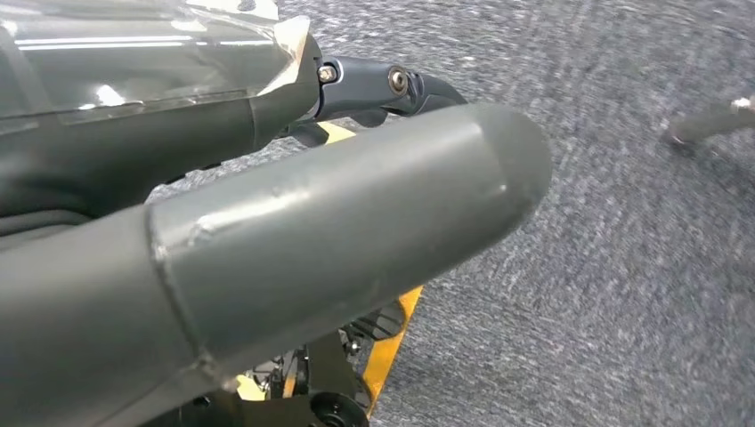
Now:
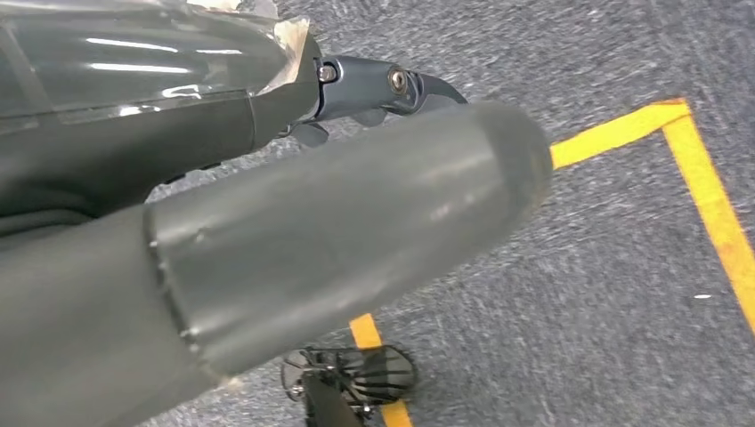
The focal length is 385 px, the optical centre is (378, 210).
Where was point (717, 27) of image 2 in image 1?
out of view
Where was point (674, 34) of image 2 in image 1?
out of view
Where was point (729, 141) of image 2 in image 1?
out of view
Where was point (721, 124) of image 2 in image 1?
out of view
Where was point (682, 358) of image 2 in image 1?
[623, 411]
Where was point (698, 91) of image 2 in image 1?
out of view
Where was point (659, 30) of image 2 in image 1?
out of view
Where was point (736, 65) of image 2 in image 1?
out of view
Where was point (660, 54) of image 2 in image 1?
out of view
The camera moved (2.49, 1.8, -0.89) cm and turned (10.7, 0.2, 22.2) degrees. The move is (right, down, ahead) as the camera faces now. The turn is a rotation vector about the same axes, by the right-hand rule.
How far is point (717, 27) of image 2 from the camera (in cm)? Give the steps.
Match in image 1: out of view, so can't triangulate
Depth ≈ 31.4 cm
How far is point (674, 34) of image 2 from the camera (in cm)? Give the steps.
Match in image 1: out of view, so can't triangulate
Depth ≈ 31.7 cm
